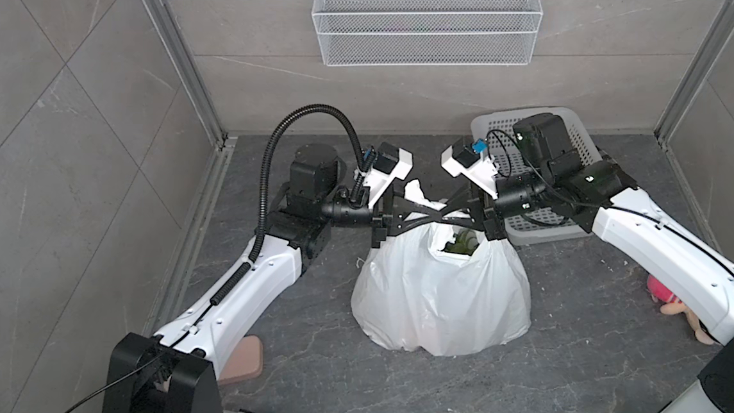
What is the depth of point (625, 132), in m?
1.26
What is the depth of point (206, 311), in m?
0.47
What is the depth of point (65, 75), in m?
0.74
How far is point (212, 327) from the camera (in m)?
0.46
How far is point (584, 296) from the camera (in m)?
0.95
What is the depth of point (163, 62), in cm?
104.2
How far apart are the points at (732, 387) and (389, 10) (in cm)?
86.2
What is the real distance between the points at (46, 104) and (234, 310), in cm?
49.2
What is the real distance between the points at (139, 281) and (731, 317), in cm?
101.5
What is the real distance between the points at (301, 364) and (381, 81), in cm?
65.4
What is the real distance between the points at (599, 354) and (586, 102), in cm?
60.6
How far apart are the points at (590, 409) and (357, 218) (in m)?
0.54
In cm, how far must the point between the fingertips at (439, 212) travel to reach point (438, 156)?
9.9
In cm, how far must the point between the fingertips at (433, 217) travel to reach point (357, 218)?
11.7
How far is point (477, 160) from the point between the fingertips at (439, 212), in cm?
11.7
